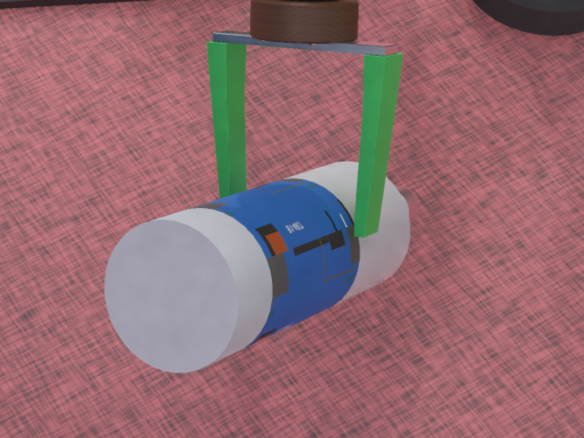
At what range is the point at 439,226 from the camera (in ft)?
4.28

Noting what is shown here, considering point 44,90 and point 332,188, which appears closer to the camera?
point 332,188

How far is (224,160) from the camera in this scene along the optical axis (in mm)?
1129

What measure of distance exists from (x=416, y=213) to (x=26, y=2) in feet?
1.26

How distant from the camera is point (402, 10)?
1.44 meters

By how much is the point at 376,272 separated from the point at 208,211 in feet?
0.56

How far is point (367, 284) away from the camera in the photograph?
1144mm

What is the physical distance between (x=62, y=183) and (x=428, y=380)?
1.028 ft

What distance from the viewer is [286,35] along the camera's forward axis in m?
1.07

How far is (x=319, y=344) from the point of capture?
1.24 metres

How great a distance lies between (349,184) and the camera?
3.722 feet

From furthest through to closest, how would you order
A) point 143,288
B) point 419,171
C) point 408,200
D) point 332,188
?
point 419,171
point 408,200
point 332,188
point 143,288

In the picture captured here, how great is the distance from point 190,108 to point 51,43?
0.13 metres

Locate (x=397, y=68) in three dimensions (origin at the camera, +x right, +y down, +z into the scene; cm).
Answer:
(6.4, -9.2, 108.1)

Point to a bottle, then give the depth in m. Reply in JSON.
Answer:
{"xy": [249, 265], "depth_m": 0.988}

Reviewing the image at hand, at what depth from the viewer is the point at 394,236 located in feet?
3.78

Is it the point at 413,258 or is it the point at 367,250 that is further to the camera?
the point at 413,258

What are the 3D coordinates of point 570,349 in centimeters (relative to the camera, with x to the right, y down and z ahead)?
(19.6, 9.1, 124.3)
